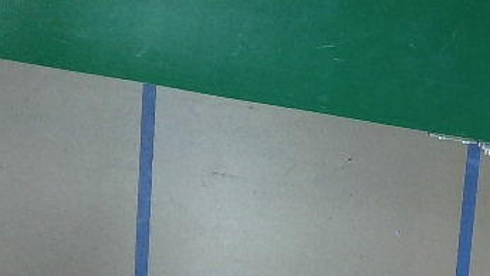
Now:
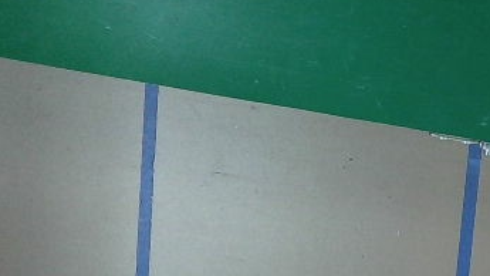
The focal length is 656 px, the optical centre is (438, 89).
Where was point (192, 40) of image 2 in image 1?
[189, 40]
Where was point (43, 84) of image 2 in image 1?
[40, 85]
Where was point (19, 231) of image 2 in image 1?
[17, 232]
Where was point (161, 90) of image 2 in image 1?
[158, 90]
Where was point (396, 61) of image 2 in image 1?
[394, 61]
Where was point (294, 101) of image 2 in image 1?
[292, 101]
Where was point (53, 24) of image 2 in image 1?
[49, 25]
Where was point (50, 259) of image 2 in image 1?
[48, 260]
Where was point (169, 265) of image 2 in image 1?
[168, 266]
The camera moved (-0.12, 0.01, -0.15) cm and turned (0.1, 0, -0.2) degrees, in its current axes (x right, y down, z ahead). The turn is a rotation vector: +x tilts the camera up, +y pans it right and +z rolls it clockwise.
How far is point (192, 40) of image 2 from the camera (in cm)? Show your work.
In image 1: (189, 40)
Lens distortion: small
With the camera's turn undone = (189, 40) rotated by (-0.1, 0, 0.2) degrees = (189, 40)
Disparity in x = 189 - 192 = -3 px, too small to triangulate
Estimated depth ~ 42.1 cm
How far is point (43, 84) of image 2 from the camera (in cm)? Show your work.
In image 1: (40, 85)
Lens distortion: small
With the camera's turn undone = (40, 85) rotated by (-0.1, 0, 0.2) degrees = (40, 85)
Disparity in x = 40 - 43 = -3 px, too small to triangulate
Estimated depth ~ 49.1 cm
